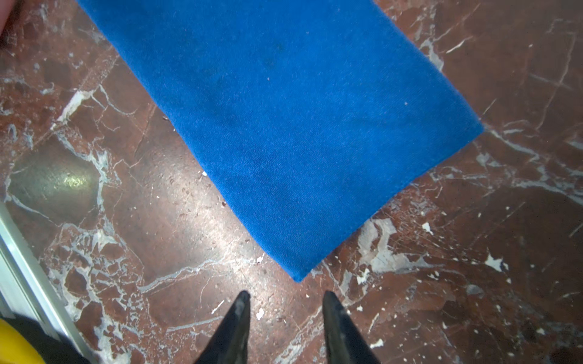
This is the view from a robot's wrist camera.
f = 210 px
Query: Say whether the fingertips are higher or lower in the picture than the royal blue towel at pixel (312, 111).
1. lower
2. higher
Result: 1. lower
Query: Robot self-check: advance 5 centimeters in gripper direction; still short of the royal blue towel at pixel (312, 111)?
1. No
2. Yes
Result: 2. Yes
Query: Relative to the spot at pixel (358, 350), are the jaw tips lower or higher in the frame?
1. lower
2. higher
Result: 2. higher
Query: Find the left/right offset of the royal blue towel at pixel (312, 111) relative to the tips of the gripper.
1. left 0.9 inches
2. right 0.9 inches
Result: 2. right 0.9 inches
